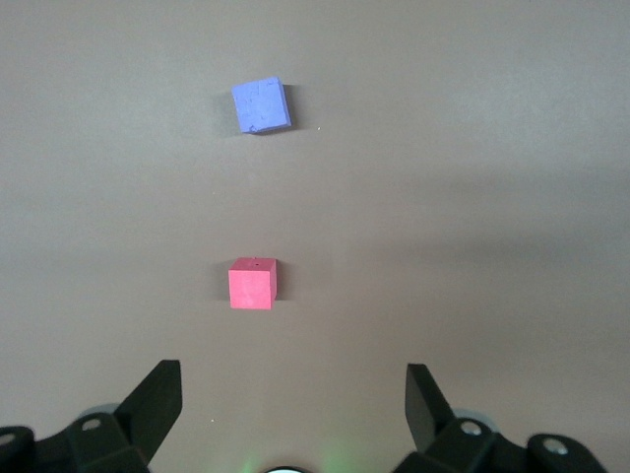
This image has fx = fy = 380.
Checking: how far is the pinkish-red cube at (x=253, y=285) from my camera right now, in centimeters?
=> Approximately 54.8 centimeters
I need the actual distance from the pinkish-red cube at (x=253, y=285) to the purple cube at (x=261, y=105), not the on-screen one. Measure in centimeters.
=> Approximately 24.5 centimeters
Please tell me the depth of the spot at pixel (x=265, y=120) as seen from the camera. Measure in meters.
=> Approximately 0.492 meters
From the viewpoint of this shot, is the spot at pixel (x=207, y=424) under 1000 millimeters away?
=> Yes
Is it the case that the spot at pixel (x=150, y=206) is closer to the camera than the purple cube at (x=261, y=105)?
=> No
